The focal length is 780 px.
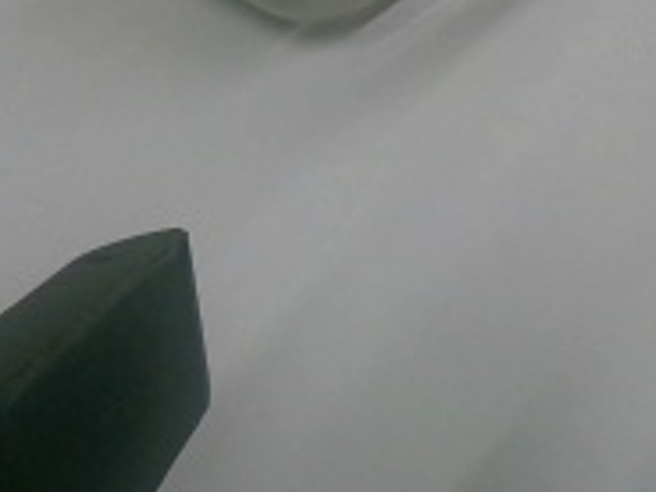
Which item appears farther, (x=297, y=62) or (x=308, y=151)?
(x=297, y=62)

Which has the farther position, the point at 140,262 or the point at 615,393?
the point at 615,393

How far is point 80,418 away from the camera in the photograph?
0.078 meters

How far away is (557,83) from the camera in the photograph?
19.7 cm

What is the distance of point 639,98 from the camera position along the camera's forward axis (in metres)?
0.187

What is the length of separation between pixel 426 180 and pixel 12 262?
0.319ft

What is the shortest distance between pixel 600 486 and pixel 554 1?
0.479 ft

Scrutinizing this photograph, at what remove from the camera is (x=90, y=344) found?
0.263 feet

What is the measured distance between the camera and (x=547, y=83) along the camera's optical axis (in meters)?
0.197

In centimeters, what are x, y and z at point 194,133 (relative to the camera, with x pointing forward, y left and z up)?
(21.2, 3.3, 2.9)

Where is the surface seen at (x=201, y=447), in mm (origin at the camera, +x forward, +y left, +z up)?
(152, 23, -38)

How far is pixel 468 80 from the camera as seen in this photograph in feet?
0.670

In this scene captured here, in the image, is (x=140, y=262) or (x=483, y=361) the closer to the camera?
(x=140, y=262)

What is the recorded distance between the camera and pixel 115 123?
0.730ft

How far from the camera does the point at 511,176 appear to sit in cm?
17.9

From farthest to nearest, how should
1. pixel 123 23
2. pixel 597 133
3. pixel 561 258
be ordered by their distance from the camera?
pixel 123 23, pixel 597 133, pixel 561 258

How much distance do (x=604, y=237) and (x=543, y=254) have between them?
0.046 ft

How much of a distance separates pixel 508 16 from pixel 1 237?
0.143 meters

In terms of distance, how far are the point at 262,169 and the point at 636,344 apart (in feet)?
0.330

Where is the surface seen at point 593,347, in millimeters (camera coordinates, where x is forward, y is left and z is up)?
(145, -52, -20)

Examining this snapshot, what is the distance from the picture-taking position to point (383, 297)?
0.165 meters

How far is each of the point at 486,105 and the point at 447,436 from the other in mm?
93

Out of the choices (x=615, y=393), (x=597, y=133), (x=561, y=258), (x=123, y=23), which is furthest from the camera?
(x=123, y=23)
